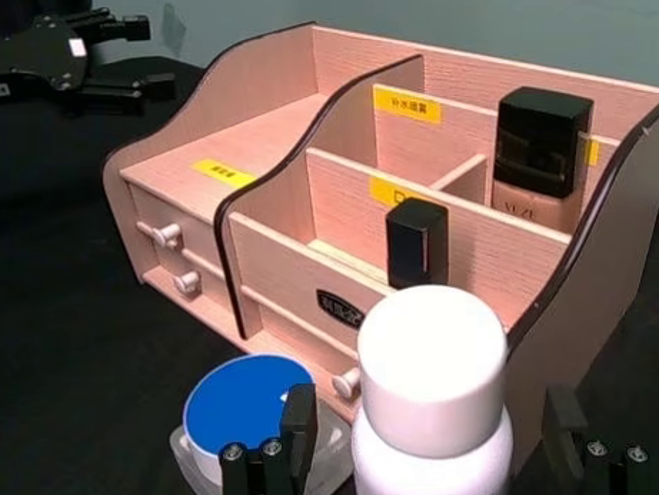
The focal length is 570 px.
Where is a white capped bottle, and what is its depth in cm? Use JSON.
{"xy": [432, 381], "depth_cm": 12.3}
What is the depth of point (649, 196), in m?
0.292
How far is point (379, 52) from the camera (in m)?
0.398
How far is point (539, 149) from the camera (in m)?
0.252
